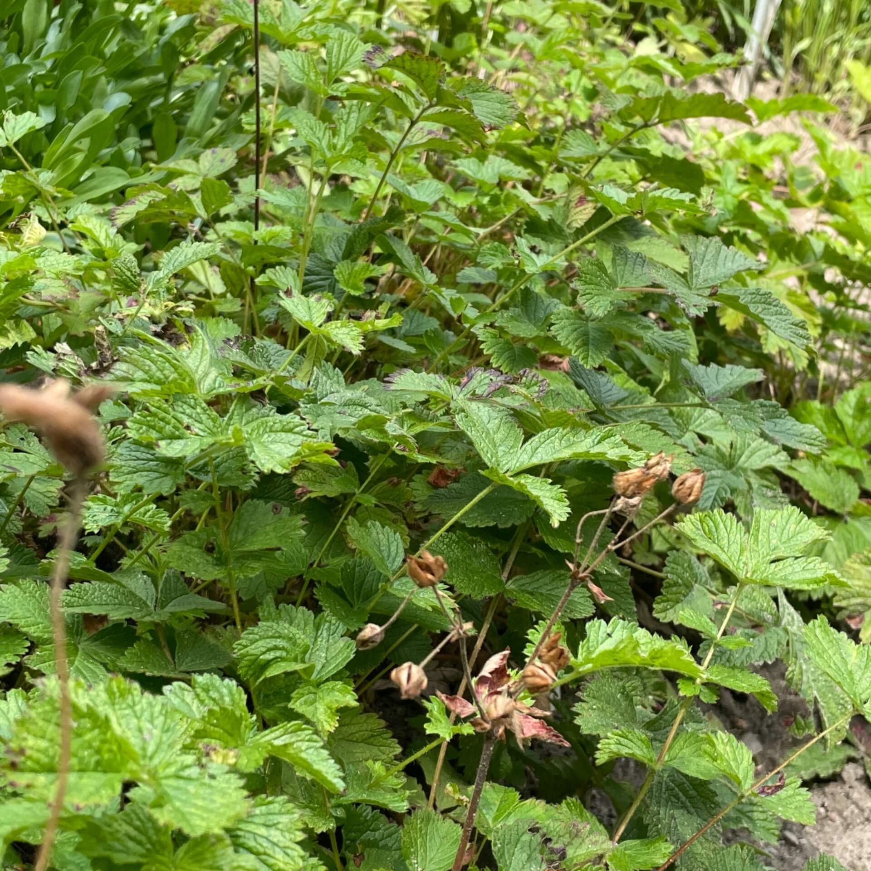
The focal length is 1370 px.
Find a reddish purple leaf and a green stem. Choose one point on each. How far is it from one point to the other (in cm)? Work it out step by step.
Reddish purple leaf: at (537, 730), depth: about 36.2 cm
Green stem: at (677, 722), depth: about 45.1 cm
Difference in the image plane: about 5.5 cm
Depth difference = 45.1 - 36.2 = 8.9 cm
Total distance = sqrt(difference in the image plane^2 + depth difference^2) = sqrt(5.5^2 + 8.9^2) = 10.5 cm
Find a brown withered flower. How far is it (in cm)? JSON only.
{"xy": [503, 707], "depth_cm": 34.6}
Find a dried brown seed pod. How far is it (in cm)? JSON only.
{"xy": [643, 477], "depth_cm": 37.3}
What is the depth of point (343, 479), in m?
0.47
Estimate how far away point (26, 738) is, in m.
0.32
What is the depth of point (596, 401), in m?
0.54
